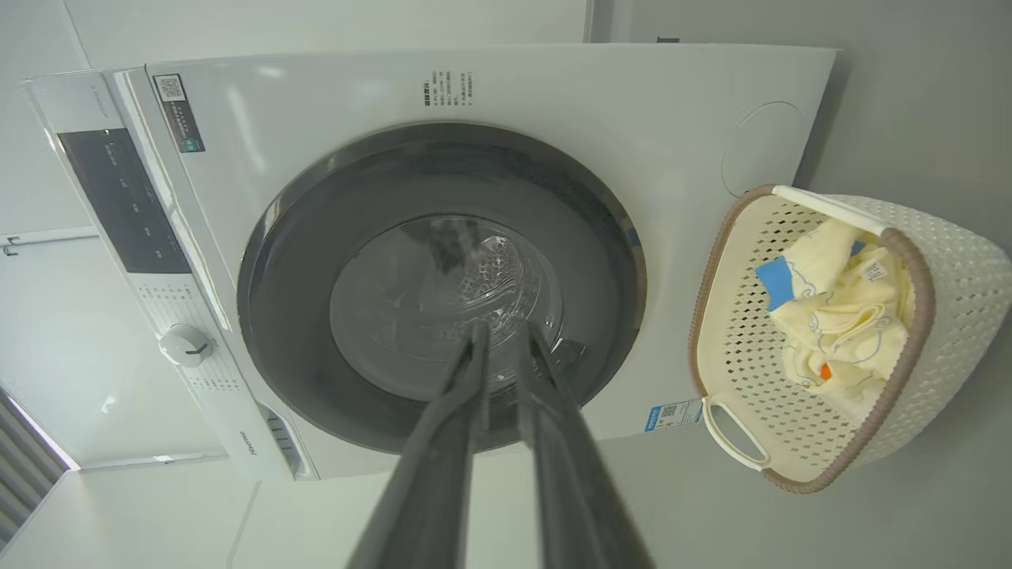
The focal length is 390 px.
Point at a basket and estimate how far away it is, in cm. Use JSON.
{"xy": [806, 439], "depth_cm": 44.4}
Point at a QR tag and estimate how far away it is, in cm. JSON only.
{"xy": [873, 271], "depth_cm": 34.4}
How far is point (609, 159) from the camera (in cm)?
42.6
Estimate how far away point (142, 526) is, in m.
1.044
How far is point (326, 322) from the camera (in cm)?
48.7
